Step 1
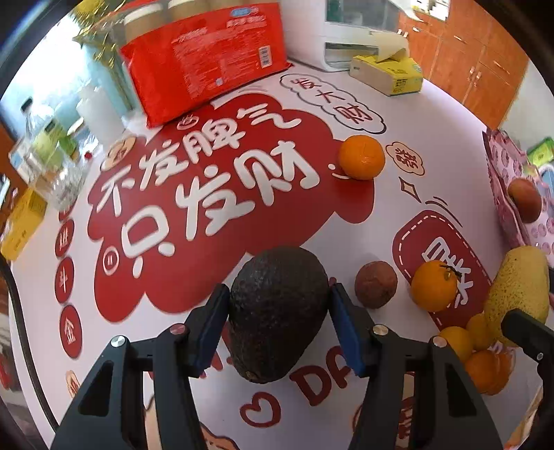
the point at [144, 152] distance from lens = 23.7 centimeters
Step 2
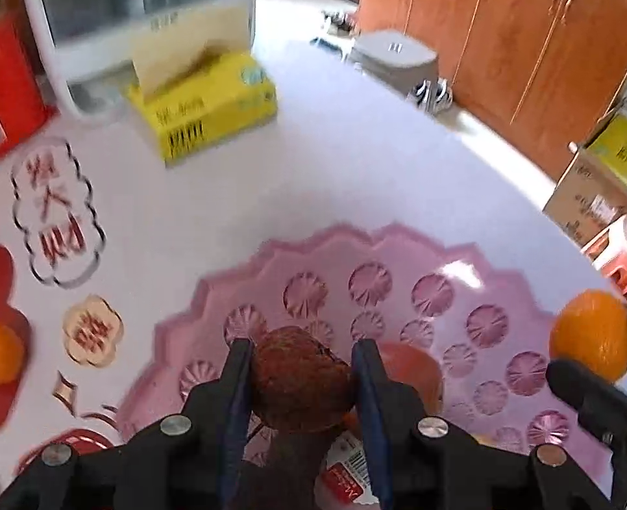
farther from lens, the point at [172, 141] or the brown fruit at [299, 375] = the point at [172, 141]
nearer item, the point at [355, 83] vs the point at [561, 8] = the point at [355, 83]
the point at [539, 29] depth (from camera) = 121.0 centimeters
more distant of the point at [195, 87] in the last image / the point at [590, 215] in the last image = the point at [590, 215] in the last image
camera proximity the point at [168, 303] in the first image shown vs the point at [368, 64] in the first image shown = the point at [168, 303] in the first image shown
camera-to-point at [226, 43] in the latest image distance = 34.9 centimeters
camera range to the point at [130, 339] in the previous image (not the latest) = 13.4 centimeters
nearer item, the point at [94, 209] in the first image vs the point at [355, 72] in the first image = the point at [94, 209] in the first image
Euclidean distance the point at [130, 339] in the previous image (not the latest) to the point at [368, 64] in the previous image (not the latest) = 50.6 centimeters
